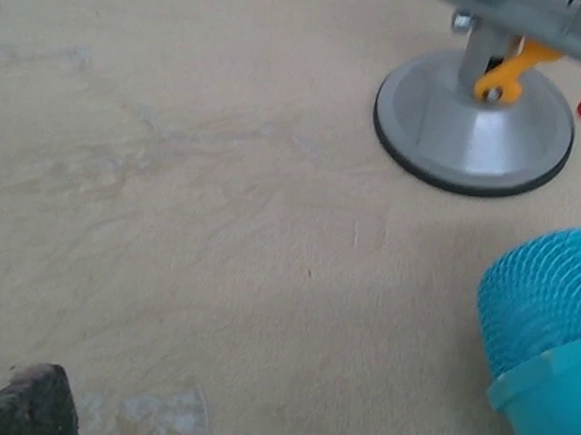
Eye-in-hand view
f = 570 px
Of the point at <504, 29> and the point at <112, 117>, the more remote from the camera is the point at <112, 117>.
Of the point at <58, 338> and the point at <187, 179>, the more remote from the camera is the point at <187, 179>.
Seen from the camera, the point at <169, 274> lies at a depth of 18.2 cm.
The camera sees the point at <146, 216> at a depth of 19.5 cm.
